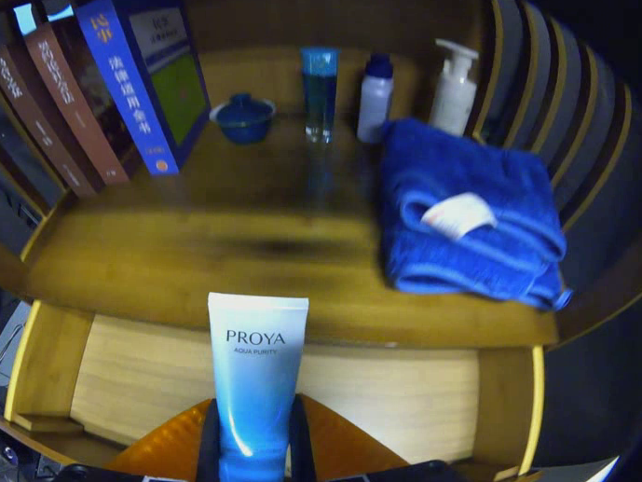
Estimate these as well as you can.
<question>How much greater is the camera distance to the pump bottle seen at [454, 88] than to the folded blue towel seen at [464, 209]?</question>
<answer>7.2 cm.</answer>
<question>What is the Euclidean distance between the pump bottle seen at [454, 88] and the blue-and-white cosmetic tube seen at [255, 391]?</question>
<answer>35.8 cm.</answer>
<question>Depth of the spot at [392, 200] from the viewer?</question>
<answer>21.8 cm.</answer>
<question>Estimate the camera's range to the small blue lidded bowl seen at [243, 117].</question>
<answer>30.8 cm.</answer>
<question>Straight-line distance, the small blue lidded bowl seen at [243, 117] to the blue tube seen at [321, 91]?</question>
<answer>9.1 cm.</answer>
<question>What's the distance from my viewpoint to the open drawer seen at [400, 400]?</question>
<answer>27.2 cm.</answer>
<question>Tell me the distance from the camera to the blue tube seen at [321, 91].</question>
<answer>29.0 cm.</answer>
